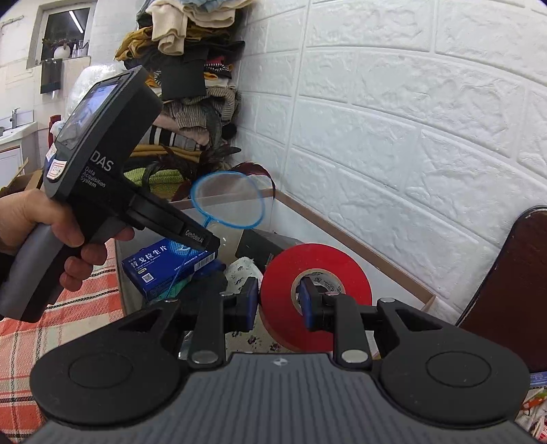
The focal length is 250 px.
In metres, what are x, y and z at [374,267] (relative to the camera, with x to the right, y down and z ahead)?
(0.111, 0.054, 0.287)

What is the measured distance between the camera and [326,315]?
93 mm

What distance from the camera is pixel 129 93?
0.11 metres

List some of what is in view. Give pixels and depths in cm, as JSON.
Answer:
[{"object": "blue medicine box", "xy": [171, 266], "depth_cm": 26.4}]

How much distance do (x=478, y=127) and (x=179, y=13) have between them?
475 millimetres

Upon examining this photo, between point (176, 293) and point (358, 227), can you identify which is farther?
point (358, 227)

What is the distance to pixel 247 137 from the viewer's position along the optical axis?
0.48 m

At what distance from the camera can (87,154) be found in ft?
0.34

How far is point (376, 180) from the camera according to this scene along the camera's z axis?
268 millimetres

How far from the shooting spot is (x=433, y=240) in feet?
0.73

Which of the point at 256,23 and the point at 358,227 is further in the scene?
the point at 256,23

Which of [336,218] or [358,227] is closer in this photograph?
[358,227]

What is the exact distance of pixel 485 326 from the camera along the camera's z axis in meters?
0.16

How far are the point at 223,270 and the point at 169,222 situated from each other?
167mm

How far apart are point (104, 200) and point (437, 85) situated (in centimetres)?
28.3

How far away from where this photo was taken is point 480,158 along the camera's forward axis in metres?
0.17

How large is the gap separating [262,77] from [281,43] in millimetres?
76

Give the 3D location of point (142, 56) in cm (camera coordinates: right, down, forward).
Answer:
(-25.3, -30.2, 34.6)
